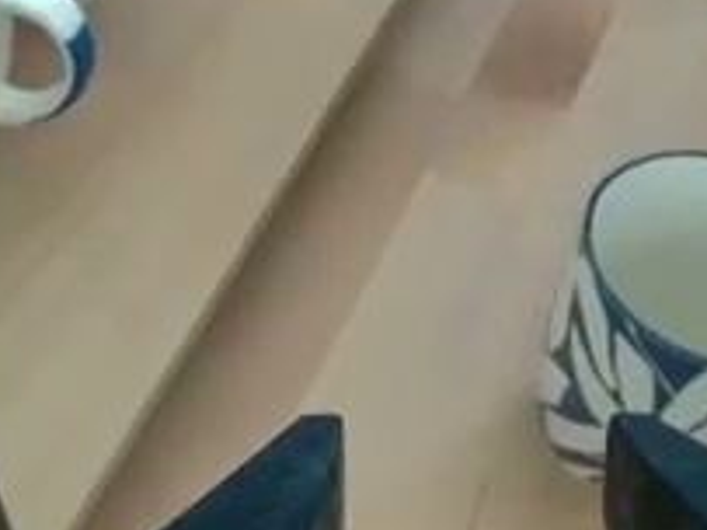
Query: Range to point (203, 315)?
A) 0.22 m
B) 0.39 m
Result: B) 0.39 m
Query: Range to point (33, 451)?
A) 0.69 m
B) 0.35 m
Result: B) 0.35 m
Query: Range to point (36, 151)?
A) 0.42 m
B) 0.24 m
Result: A) 0.42 m
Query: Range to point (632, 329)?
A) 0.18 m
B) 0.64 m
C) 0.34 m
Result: C) 0.34 m
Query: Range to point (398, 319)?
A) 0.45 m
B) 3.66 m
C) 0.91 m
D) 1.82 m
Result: A) 0.45 m
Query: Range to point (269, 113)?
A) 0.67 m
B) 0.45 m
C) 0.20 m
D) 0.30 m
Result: B) 0.45 m
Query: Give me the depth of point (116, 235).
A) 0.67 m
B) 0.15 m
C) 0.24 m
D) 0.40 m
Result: D) 0.40 m
